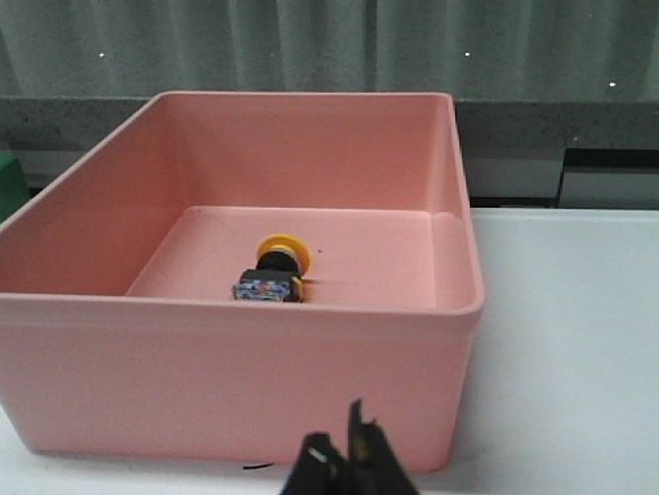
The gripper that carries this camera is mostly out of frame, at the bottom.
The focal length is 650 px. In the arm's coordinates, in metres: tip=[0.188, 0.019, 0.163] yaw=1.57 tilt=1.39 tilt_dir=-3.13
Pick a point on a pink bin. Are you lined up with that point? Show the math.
Pink bin: at (109, 336)
Going straight down, the gripper lands: below the picture
Offset right in the picture: about -0.104 m
Offset up in the picture: about 0.149 m
Picture right, in the arm's axes = (cos(yaw), sin(yaw)) = (cos(1.57), sin(1.57)) = (0.001, 1.000)
Picture up, in the arm's axes = (-sin(yaw), cos(yaw)) = (-1.000, 0.001)
Move = offset right * picture right + offset up * picture up = -0.104 * (0.001, 1.000) + 0.149 * (-1.000, 0.001) = (-0.149, -0.104) m
Goal = tip + move = (0.188, 0.019) + (-0.149, -0.104) = (0.039, -0.085) m
Distance to move = sqrt((-0.149)^2 + (-0.104)^2) = 0.182 m
Lined up (within 0.02 m)? 0.182 >= 0.02, so no
